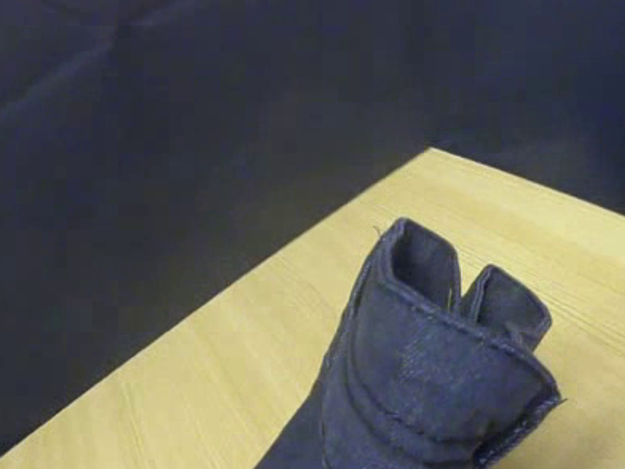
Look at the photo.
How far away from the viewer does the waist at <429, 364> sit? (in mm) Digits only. 91
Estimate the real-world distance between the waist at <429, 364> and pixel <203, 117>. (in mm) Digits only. 408
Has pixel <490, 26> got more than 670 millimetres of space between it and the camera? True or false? false
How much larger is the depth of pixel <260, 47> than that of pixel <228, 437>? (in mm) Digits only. 68
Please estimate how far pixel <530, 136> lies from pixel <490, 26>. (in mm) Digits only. 187
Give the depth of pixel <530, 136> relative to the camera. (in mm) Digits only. 636
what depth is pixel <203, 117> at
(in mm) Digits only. 451
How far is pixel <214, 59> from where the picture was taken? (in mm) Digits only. 428
